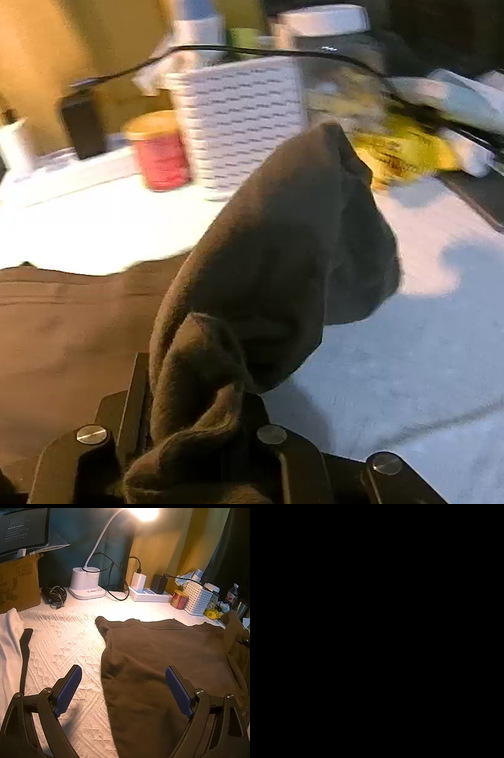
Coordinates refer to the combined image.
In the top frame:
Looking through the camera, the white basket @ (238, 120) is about 10.8 inches away.
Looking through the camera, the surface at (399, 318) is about 8.4 inches away.
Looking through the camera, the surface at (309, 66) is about 10.3 inches away.
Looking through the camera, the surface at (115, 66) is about 13.6 inches away.
